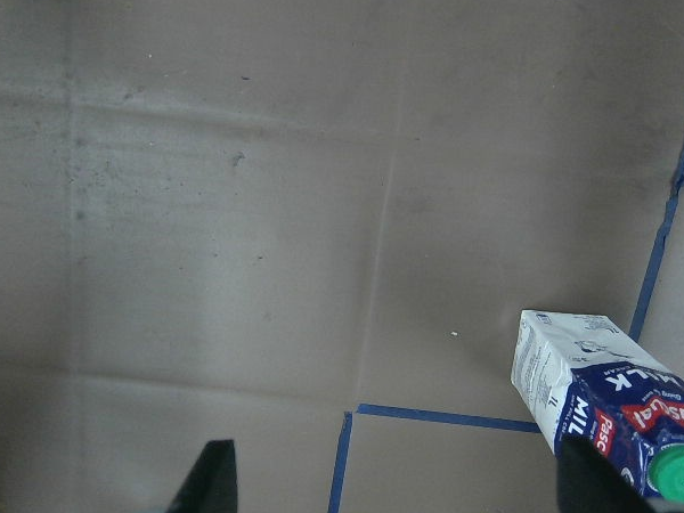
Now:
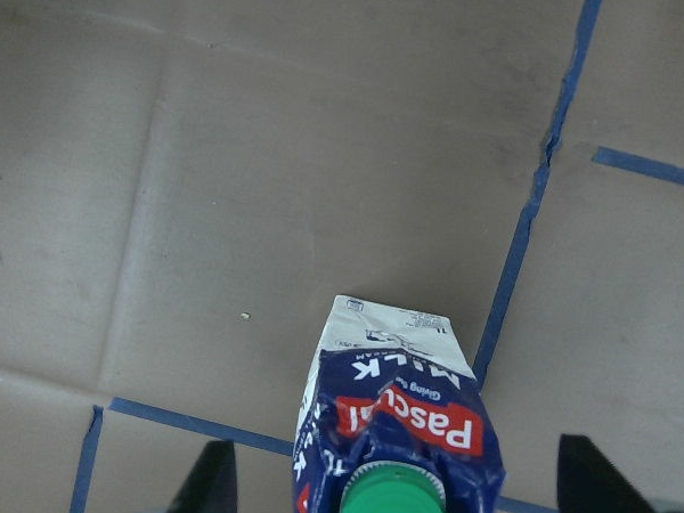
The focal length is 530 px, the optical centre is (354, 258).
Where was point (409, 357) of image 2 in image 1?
[643, 370]
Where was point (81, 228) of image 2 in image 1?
[327, 286]
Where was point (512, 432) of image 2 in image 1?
hidden
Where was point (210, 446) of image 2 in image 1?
on the gripper
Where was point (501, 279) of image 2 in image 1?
[644, 283]
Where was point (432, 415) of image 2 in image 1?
[681, 410]
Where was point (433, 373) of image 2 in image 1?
[663, 379]
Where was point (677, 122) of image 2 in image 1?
out of view
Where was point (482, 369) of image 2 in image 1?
hidden
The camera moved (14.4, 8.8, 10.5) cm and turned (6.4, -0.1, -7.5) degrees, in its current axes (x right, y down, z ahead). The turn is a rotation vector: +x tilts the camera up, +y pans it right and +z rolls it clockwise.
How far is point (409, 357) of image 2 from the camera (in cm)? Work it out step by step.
Match in image 1: (643, 370)
Lens distortion: small
With the camera's turn undone = (643, 370) rotated by (-6.4, 0.1, 7.5) degrees = (633, 472)
Parallax in x = 633 - 409 = 224 px
Pixels from centre = 633 - 354 = 279 px
Depth = (focal length * move right - pixels from centre * move ahead) / parallax = (530 * 14.4 - 279 * 10.5) / 224 = (7632 - 2929.5) / 224 = 4702.5 / 224 = 21.0 cm
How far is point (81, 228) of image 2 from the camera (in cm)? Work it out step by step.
Match in image 1: (327, 286)
Lens distortion: small
With the camera's turn undone = (327, 286) rotated by (-6.4, 0.1, 7.5) degrees = (320, 342)
Parallax in x = 320 - 81 = 239 px
Pixels from centre = 320 - 354 = -34 px
Depth = (focal length * move right - pixels from centre * move ahead) / parallax = (530 * 14.4 - (-34) * 10.5) / 239 = (7632 - (-357)) / 239 = 7989 / 239 = 33.4 cm
